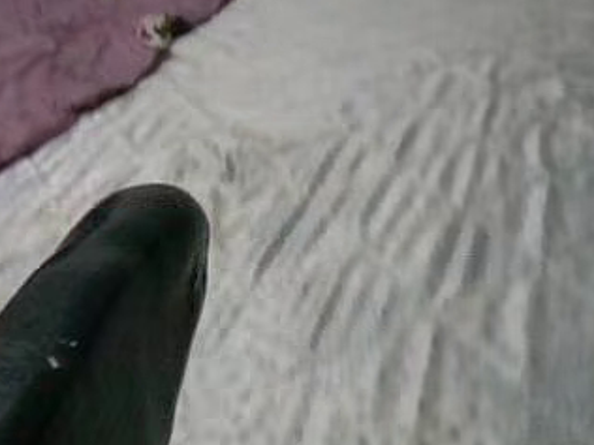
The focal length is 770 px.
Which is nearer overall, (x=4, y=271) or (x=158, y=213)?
(x=158, y=213)

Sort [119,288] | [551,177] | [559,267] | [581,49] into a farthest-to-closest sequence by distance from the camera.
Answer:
[581,49] → [551,177] → [559,267] → [119,288]

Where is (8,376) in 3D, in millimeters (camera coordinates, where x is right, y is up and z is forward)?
(-23, -12, 65)

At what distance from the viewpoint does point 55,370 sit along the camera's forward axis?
66mm

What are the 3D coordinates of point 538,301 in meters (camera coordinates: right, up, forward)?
(0.169, -0.056, 0.521)

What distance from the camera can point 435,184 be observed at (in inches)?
26.39

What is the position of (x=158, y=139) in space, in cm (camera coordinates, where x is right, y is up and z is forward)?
(-14.0, 8.6, 81.2)

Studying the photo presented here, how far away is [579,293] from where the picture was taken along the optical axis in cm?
52.0

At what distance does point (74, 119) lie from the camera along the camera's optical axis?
2.887 ft

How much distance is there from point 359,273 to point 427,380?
0.122m

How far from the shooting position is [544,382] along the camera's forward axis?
1.503 ft

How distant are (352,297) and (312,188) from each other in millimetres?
163

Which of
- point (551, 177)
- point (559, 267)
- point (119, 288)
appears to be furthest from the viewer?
point (551, 177)

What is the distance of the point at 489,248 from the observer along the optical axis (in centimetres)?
57.9

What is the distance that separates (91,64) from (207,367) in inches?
23.06

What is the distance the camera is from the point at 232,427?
46.7 cm

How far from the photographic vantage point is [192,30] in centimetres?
110.6

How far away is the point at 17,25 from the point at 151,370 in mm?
1159

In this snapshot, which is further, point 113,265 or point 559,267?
point 559,267

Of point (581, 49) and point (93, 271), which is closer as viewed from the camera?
point (93, 271)

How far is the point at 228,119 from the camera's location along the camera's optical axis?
32.94 inches

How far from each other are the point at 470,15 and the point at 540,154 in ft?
1.365

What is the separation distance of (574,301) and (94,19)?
33.49 inches
